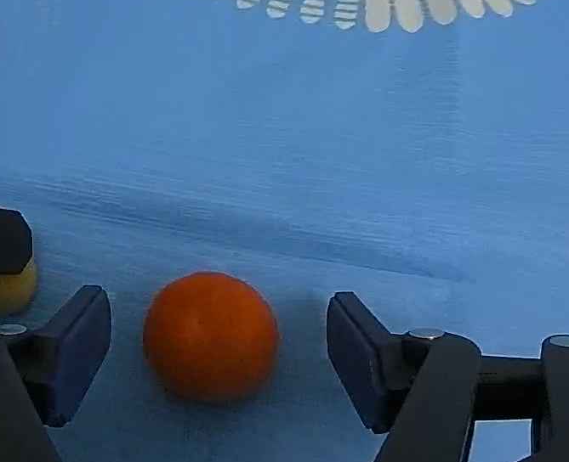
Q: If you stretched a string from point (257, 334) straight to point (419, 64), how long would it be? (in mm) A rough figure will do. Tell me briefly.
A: I get 130 mm.
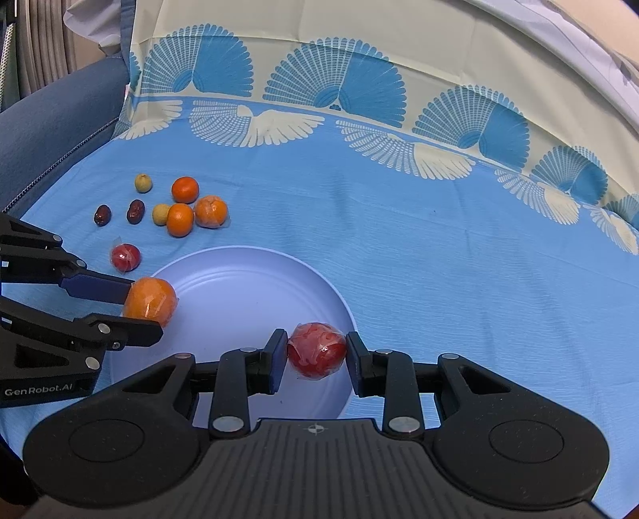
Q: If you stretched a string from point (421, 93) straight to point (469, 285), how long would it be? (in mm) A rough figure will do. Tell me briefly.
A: I get 401 mm.
